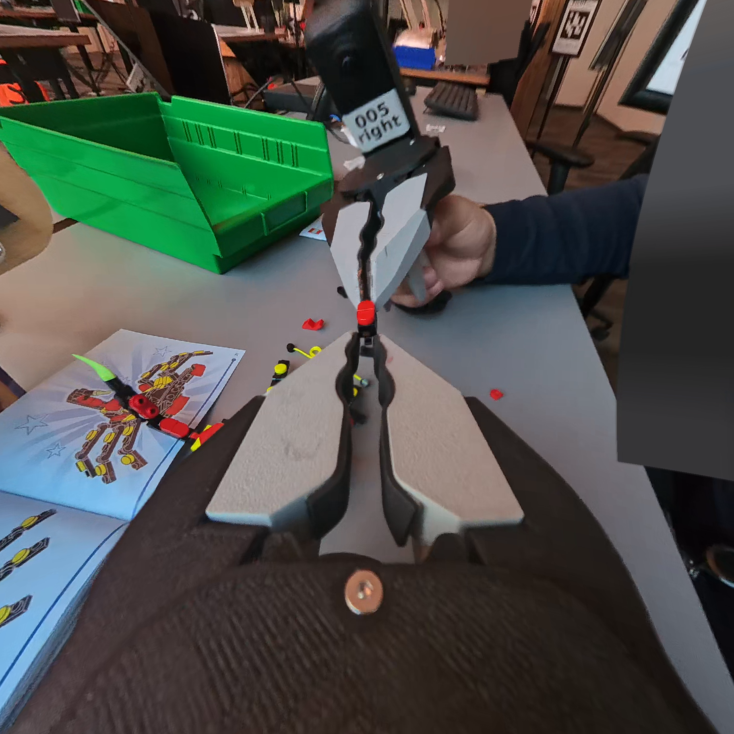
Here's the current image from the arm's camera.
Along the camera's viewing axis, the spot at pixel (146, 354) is 0.247m out.
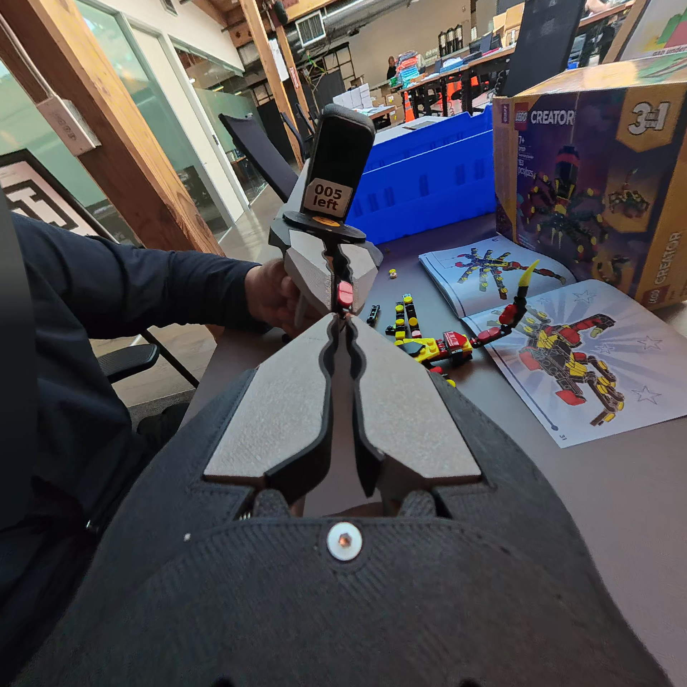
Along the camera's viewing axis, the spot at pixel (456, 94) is 4.382m out.
